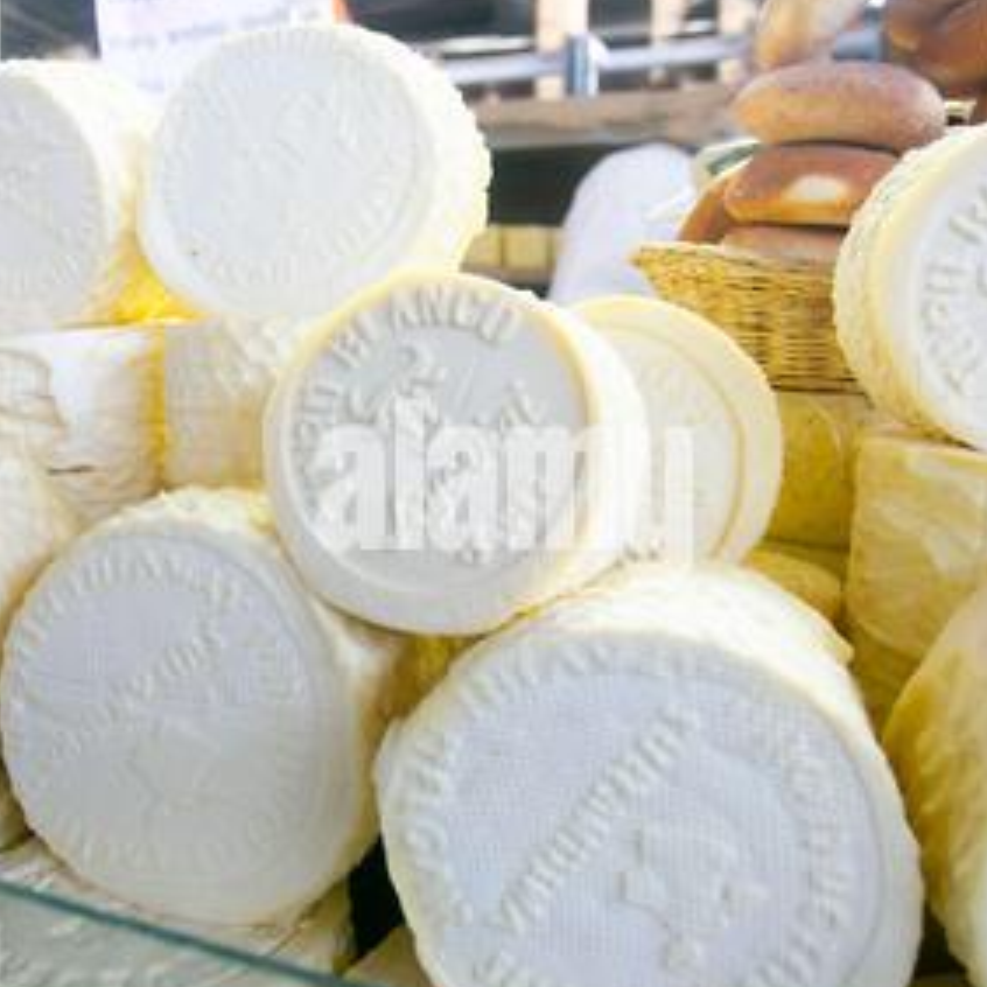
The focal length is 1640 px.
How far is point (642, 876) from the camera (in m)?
0.543
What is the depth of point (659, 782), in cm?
54.3
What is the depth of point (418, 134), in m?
0.688
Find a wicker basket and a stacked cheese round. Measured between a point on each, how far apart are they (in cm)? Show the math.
Wicker basket: at (757, 309), depth ~ 88.1 cm
Stacked cheese round: at (652, 813), depth ~ 54.3 cm
Difference across the image ~ 23.1 cm
Depth difference = 88.1 - 54.3 = 33.8 cm
Distance = sqrt(difference across the image**2 + depth difference**2) = sqrt(23.1**2 + 33.8**2) = 40.9 cm
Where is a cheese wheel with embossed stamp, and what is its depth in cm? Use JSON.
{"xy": [194, 715], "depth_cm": 60.9}
